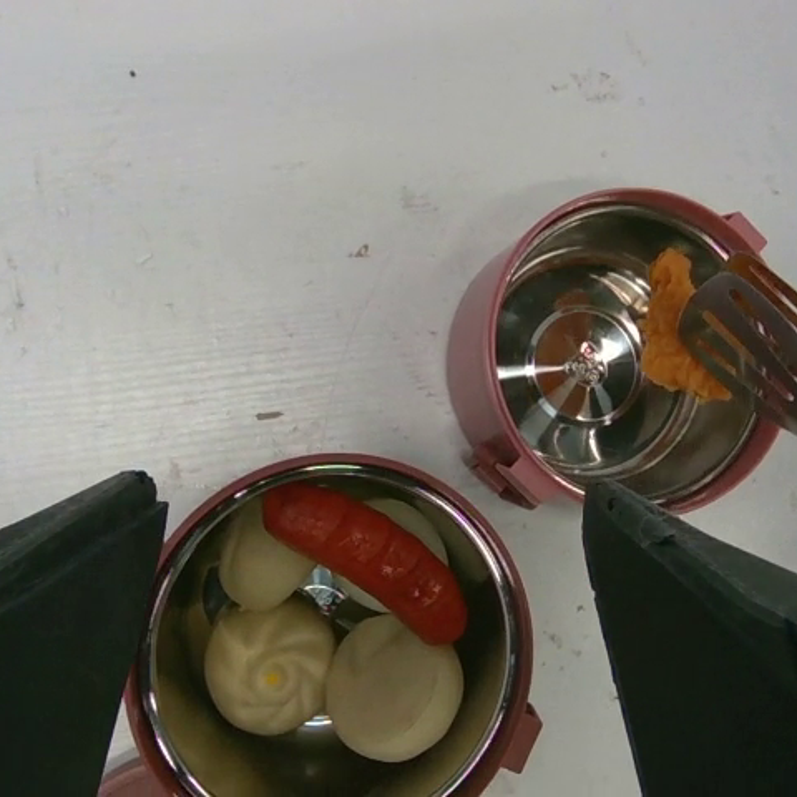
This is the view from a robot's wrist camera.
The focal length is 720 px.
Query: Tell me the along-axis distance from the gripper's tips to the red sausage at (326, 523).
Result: 5 cm
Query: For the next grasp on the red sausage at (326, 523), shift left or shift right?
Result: left
